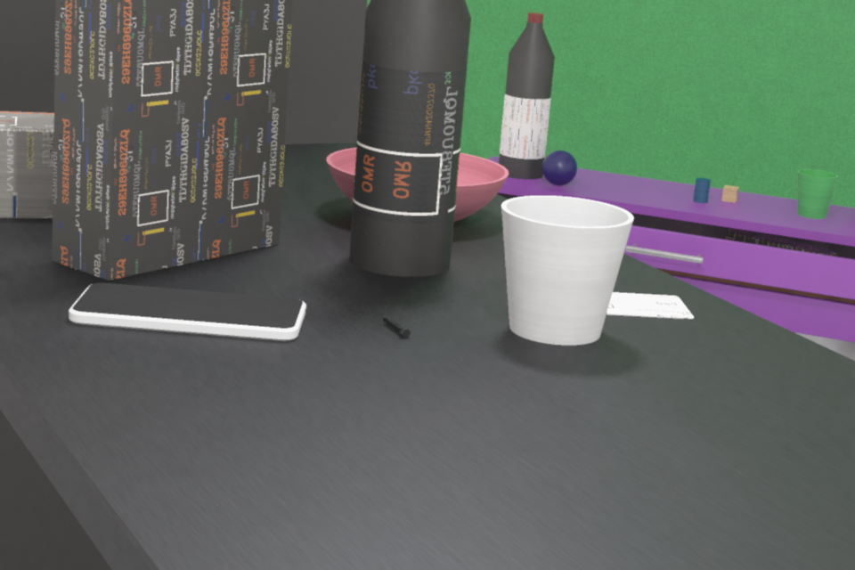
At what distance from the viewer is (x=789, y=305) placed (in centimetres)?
285.5

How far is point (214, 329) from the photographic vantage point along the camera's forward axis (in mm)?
1014

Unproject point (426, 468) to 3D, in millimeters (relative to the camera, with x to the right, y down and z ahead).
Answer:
(-1, 94, 836)

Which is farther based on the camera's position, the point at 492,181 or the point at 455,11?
the point at 492,181

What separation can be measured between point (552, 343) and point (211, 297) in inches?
8.89

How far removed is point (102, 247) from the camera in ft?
3.639

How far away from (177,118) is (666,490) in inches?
18.59

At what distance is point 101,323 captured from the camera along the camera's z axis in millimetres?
1015

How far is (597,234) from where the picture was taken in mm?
1024

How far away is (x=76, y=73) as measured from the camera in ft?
3.596

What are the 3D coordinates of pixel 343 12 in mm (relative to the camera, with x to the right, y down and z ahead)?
(-88, -286, 1698)

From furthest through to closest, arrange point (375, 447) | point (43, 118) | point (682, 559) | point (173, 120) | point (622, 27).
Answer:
point (622, 27)
point (43, 118)
point (173, 120)
point (375, 447)
point (682, 559)

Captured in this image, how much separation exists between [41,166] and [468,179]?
1.203 feet

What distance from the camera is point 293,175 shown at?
1476mm

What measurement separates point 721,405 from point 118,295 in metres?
0.393

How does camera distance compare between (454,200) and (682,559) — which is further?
(454,200)

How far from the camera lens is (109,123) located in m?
1.083

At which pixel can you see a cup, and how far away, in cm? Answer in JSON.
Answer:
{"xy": [561, 265], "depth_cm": 103.0}
